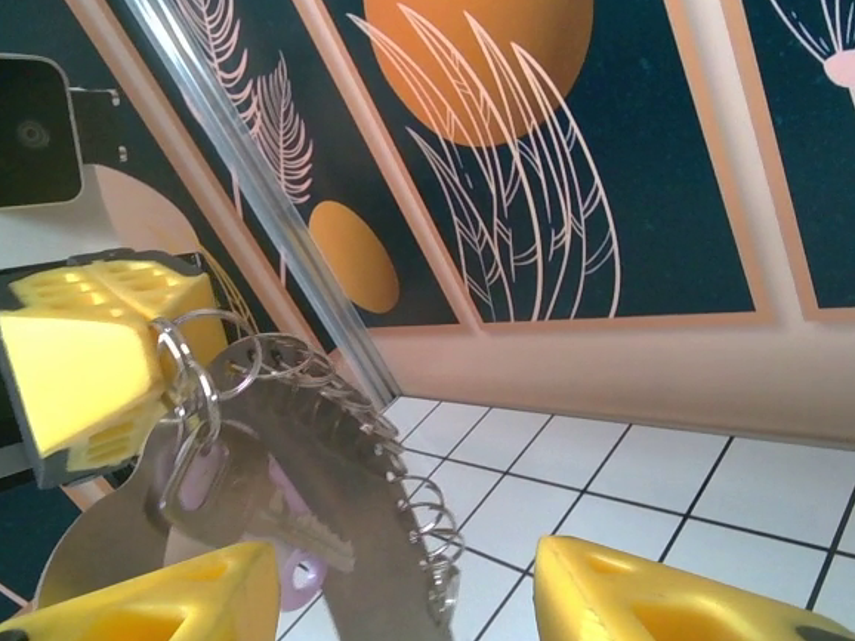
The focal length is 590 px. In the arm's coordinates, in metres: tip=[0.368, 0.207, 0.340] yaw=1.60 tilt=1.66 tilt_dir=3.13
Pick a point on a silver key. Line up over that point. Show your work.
Silver key: pixel (265, 502)
Going straight down, the gripper lands: below the picture
Error right in the picture ≈ -0.029 m
Error up in the picture ≈ 0.029 m
Picture right, in the arm's axes = (cos(yaw), sin(yaw)) = (cos(1.60), sin(1.60)) = (-0.029, 1.000)
Picture up, in the arm's axes = (-sin(yaw), cos(yaw)) = (-1.000, -0.029)
Move = error right × picture right + error up × picture up = -0.029 × (-0.029, 1.000) + 0.029 × (-1.000, -0.029) = (-0.028, -0.030) m
New position = tip + move = (0.368, 0.207) + (-0.028, -0.030) = (0.340, 0.177) m
Distance to move = √((-0.028)² + (-0.030)²) = 0.041 m
Lined up before moving (within 0.02 m)? 0.041 ≥ 0.02, so no
